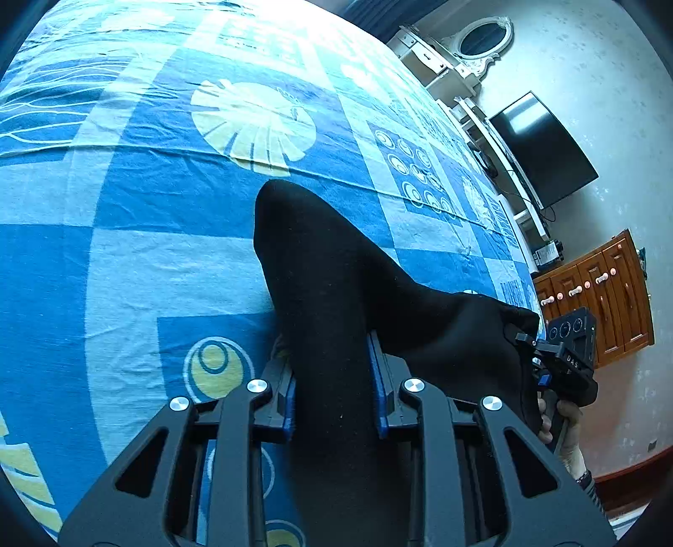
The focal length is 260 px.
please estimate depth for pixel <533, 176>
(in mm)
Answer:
1243mm
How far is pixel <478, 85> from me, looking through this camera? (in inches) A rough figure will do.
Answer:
65in
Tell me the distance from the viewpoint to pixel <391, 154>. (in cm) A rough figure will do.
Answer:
30cm
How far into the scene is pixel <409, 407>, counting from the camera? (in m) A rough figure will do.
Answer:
0.07m
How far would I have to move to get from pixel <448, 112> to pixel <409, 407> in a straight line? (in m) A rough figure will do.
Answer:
2.14m
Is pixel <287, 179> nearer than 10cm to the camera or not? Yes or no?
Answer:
no
